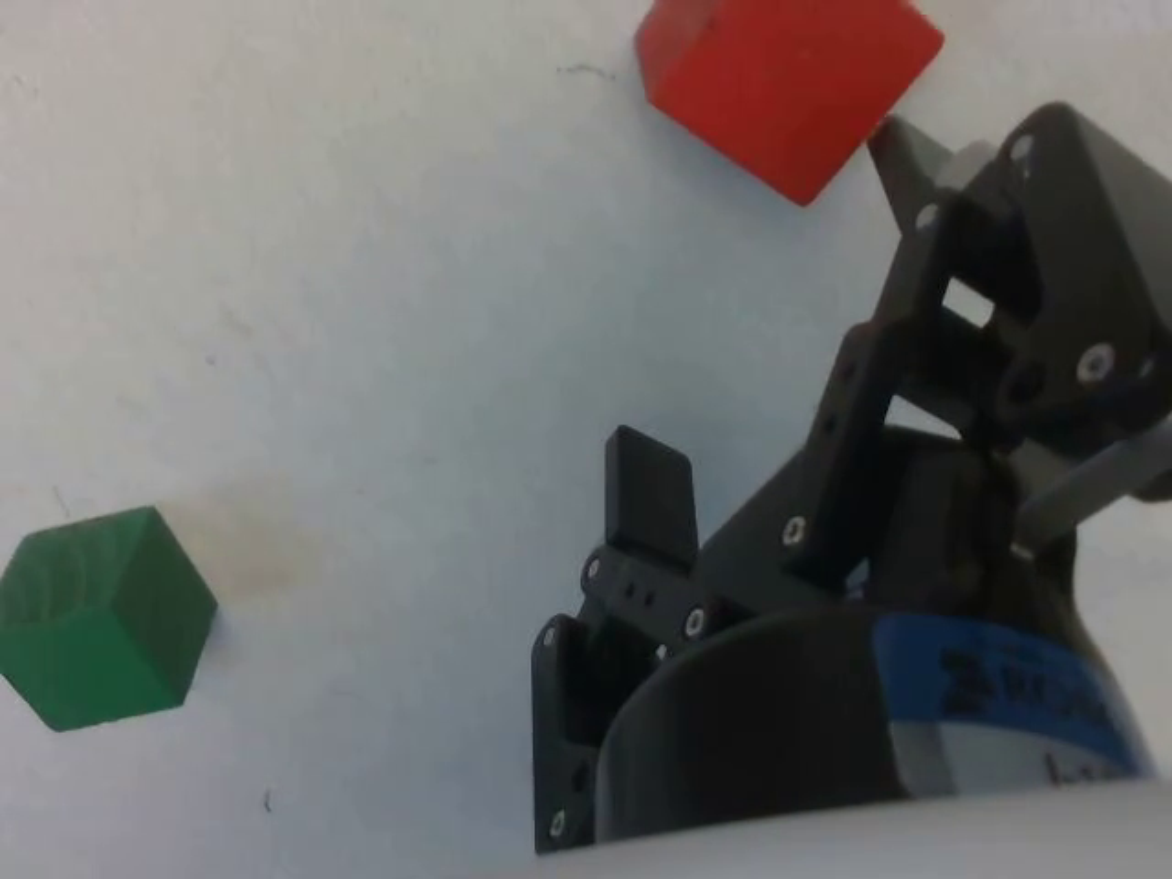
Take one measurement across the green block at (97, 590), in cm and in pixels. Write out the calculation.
Real size ≈ 6.7 cm
Opposite edges: (82, 523), (125, 716)
Size in the image = √((125 − 82)² + (716 − 523)²) = 198 px
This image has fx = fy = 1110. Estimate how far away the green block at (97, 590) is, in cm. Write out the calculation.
Distance from the camera = focal length × real size / size in the image = 1110 × 6.7 / 198 = 37.6 cm
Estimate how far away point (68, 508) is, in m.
0.384
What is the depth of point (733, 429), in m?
0.377
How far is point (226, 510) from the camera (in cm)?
38.8
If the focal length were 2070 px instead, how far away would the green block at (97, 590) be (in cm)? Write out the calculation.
Distance from the camera = focal length × real size / size in the image = 2070 × 6.7 / 198 = 70.0 cm
